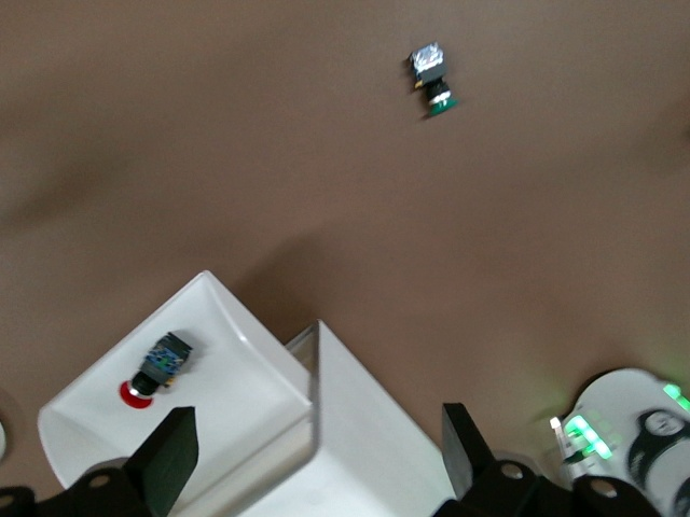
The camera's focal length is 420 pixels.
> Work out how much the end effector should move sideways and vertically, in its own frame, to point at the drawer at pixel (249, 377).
9.5 cm to the left and 10.5 cm down
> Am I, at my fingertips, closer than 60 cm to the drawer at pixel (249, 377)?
Yes
